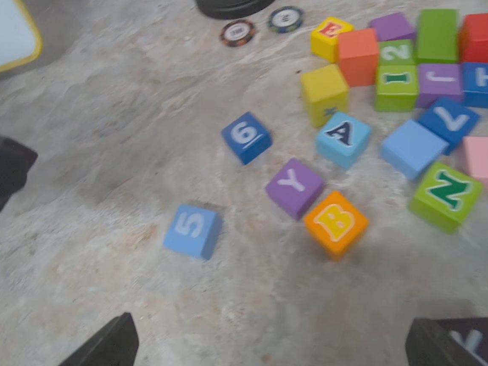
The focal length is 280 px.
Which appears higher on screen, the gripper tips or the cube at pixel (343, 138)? The cube at pixel (343, 138).
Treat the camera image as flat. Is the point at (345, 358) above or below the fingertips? Below.
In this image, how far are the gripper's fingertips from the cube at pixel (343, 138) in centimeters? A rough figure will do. 14 cm.
